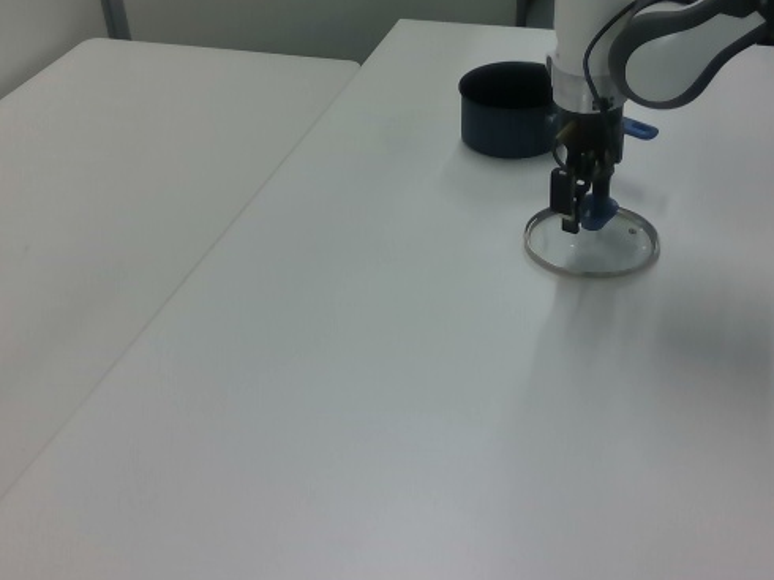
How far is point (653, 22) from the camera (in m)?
0.94
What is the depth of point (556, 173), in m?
1.14
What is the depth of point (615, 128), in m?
1.13
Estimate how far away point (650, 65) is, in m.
0.94
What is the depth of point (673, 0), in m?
0.96
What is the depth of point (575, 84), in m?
1.08
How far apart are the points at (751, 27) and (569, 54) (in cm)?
21.3
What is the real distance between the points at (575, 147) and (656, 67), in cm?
21.0
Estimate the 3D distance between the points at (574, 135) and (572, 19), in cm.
14.7
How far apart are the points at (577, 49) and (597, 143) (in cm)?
12.3
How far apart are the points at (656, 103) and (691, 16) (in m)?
0.09
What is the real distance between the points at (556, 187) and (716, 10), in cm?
30.2
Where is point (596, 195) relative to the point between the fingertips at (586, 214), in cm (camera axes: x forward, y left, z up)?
2.2, -1.8, 2.6
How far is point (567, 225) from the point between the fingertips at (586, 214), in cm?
5.5
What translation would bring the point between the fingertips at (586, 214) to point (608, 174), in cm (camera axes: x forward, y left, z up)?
-0.1, -2.8, 5.1
